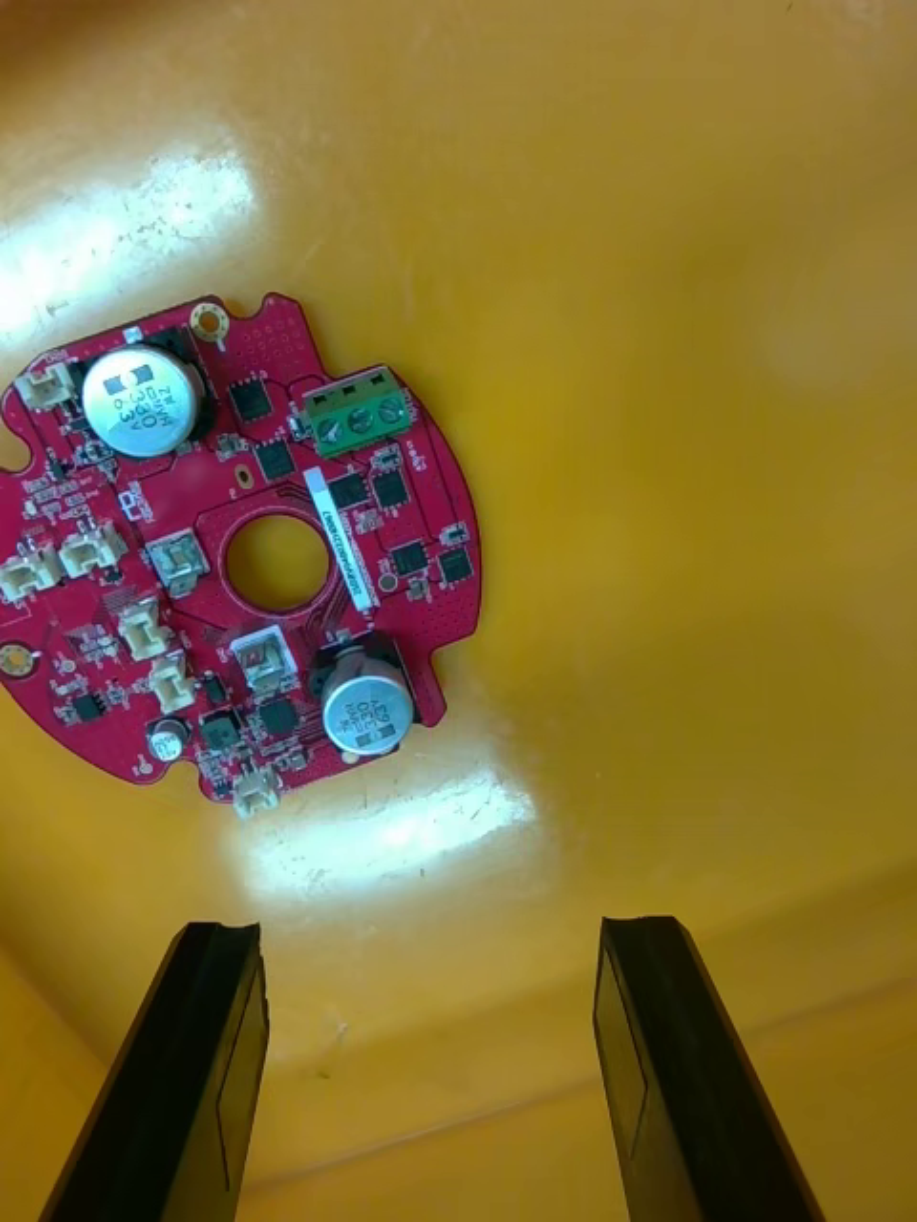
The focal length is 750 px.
1. whats closer to the camera the red circuit board or the capacitor located at (138, 401)
Answer in a sentence.
The capacitor sits closer.
